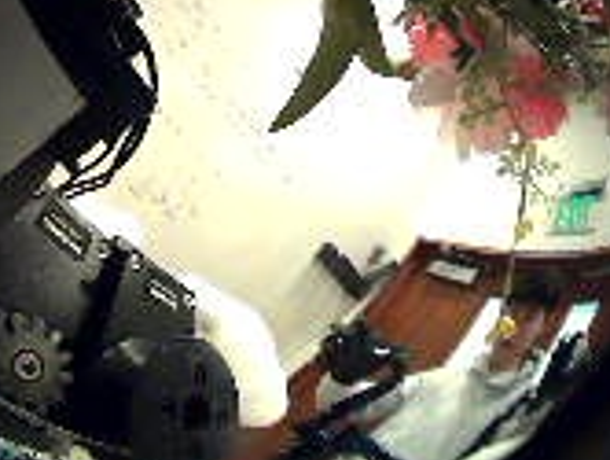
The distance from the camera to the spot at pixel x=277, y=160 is 131 cm.
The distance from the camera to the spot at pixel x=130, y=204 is 106 cm.
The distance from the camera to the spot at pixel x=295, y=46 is 120 cm.
